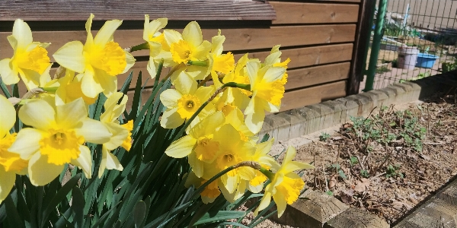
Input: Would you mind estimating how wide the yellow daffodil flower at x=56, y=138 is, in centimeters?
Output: 9 cm
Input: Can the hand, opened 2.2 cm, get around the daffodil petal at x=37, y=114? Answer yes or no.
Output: No
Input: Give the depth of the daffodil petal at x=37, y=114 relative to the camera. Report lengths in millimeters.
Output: 603 mm
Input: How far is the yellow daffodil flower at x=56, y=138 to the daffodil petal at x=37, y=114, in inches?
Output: 1 in
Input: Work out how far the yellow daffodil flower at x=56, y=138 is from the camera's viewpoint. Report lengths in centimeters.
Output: 60 cm
